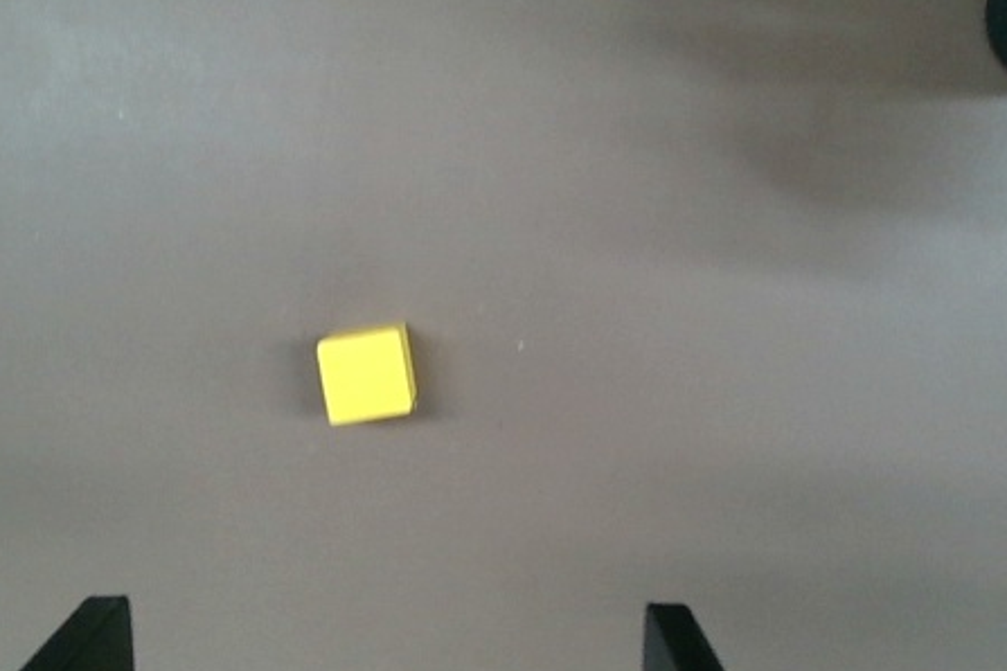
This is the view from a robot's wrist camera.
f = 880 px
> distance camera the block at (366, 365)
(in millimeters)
511mm
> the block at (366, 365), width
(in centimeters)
5.2cm
